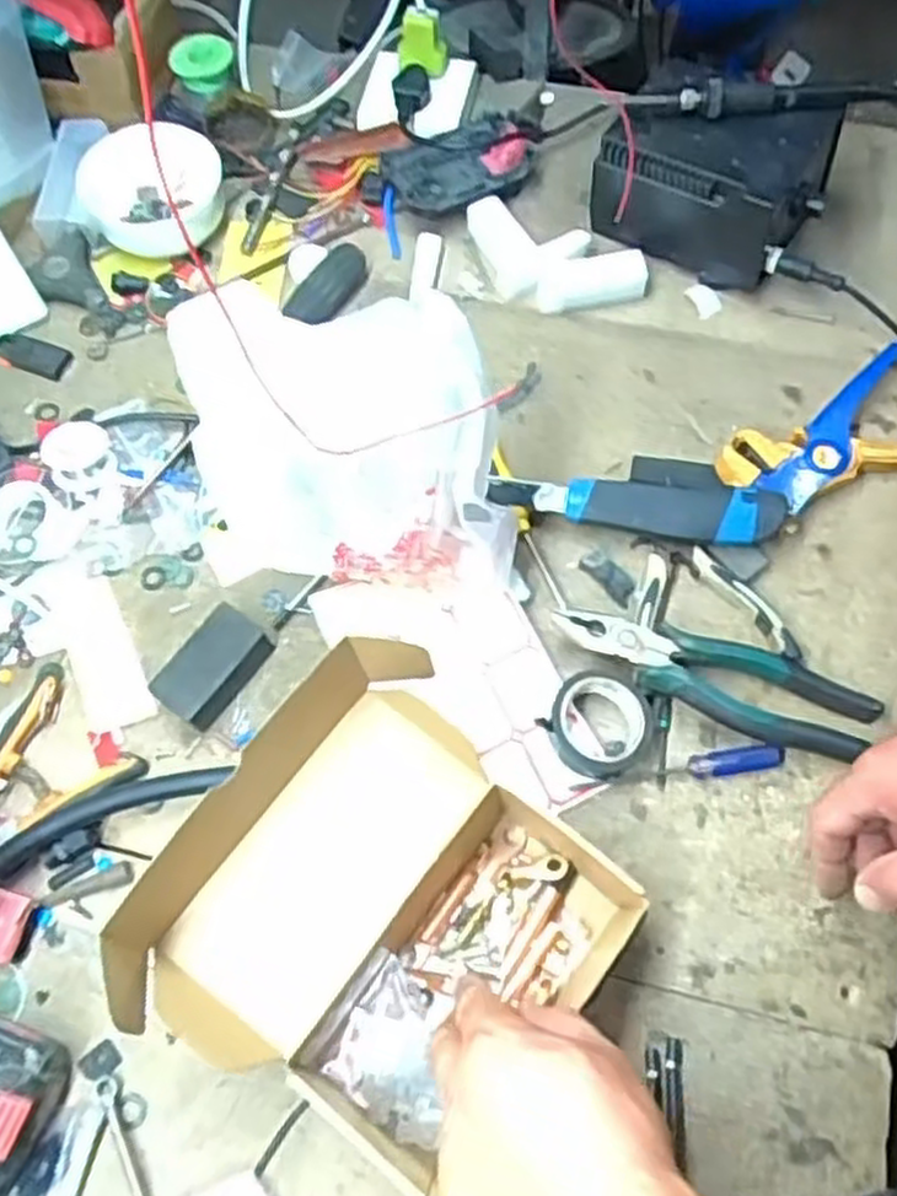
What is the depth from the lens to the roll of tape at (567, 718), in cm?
57.0
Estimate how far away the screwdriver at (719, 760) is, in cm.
56.5
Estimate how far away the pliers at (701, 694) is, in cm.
57.5
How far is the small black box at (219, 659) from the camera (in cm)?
59.9
